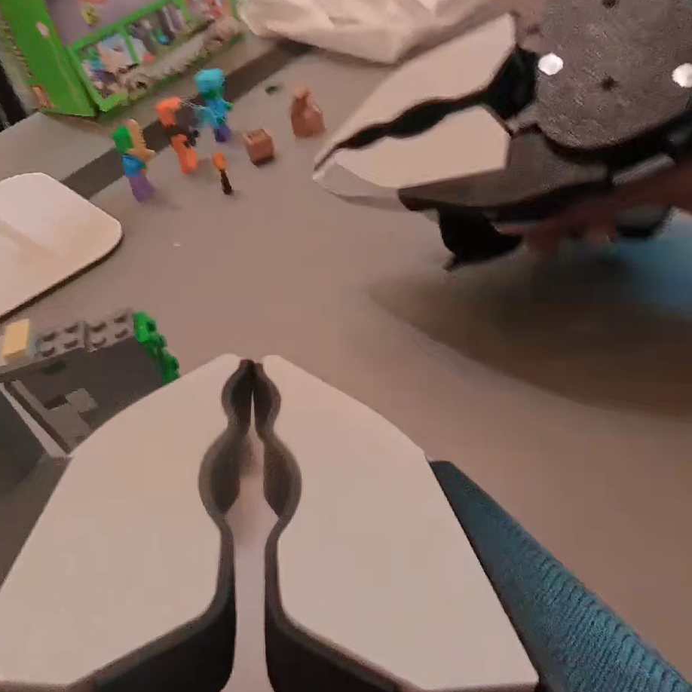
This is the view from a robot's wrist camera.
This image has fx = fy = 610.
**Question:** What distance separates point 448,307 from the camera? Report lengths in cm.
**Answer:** 29.4 cm

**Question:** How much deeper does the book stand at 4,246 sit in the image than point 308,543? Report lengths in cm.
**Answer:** 29.6 cm

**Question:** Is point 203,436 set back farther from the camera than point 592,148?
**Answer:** Nope

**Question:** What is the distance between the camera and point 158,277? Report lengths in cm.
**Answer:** 33.9 cm

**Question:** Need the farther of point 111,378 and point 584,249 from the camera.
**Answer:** Point 584,249

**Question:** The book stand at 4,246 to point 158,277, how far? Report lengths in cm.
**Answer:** 12.3 cm

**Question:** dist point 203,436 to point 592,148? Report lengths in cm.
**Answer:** 16.5 cm

